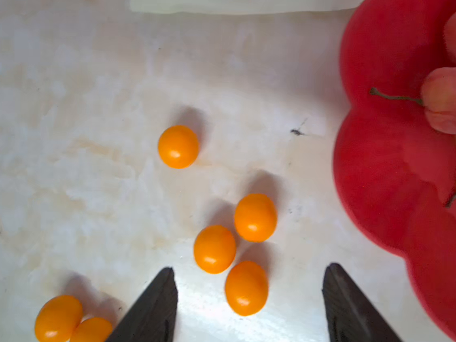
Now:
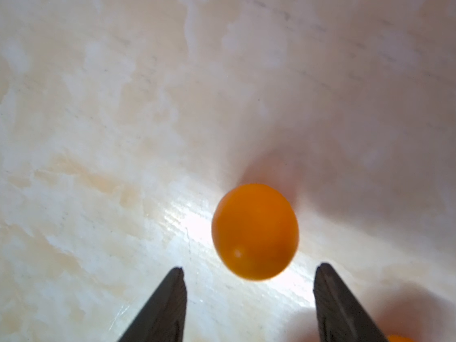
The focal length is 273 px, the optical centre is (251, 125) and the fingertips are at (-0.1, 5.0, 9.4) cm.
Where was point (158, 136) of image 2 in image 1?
[132, 117]
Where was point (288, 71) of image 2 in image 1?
[193, 77]
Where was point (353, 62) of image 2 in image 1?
[220, 69]
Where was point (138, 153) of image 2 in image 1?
[122, 128]
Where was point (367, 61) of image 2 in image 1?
[225, 68]
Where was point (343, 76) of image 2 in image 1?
[216, 76]
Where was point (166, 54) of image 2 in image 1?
[136, 77]
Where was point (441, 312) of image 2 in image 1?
[275, 181]
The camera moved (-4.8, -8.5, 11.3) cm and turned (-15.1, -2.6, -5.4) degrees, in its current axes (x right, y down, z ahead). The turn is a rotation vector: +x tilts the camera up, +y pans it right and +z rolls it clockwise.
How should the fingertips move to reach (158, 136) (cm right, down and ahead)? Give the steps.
Match in image 1: (132, 117)
Lens distortion: small
Without the rotation = (132, 117) rotated by (15.1, 2.6, 5.4) degrees = (146, 32)
Shift in y = 32 - 136 = -104 px
Pixels from centre = 32 - 125 = -93 px
Depth = (focal length * move down - pixels from centre * move ahead) / shift = (273 * (-8.5) - (-93) * 11.3) / (-104) = (-2320.5 - (-1050.9)) / (-104) = -1269.6 / (-104) = 12.2 cm
Right of the camera = (x - centre x) * depth / focal length = (158 - 251) * 12.2 / 273 = -4.2 cm
Down from the camera = (y - centre y) * depth / focal length = (136 - 125) * 12.2 / 273 = 0.5 cm
From the fingertips = (right, down, depth) - fingertips = (-4.2, 0.5, 12.2) - (-0.1, 5.0, 9.4) = (-4.1, -4.5, 2.8) cm
If I closed now, would that point be between the fingertips? no
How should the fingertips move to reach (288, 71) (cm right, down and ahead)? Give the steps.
Match in image 1: (193, 77)
Lens distortion: small
Without the rotation = (193, 77) rotated by (15.1, 2.6, 5.4) degrees = (210, -7)
Shift in x = 210 - 288 = -78 px
Pixels from centre = 210 - 251 = -41 px
Depth = (focal length * move right - pixels from centre * move ahead) / shift = (273 * (-4.8) - (-41) * 11.3) / (-78) = (-1310.4 - (-463.3)) / (-78) = -847.1 / (-78) = 10.9 cm
Right of the camera ≈ 1.5 cm
Down from the camera ≈ -2.0 cm
From the fingertips = (right, down, depth) - fingertips = (1.5, -2.0, 10.9) - (-0.1, 5.0, 9.4) = (1.6, -7.0, 1.5) cm
If I closed now, would that point be between the fingertips? no
